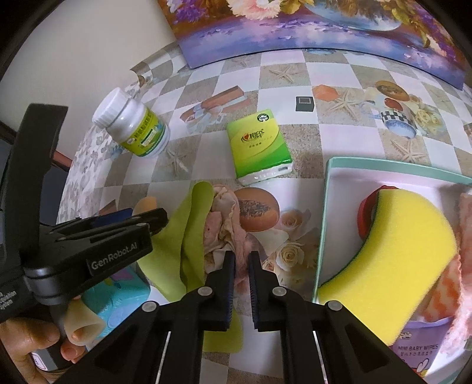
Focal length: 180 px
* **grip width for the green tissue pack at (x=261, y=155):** 5 cm
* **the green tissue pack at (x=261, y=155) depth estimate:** 14 cm
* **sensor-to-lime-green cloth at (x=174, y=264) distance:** 13 cm
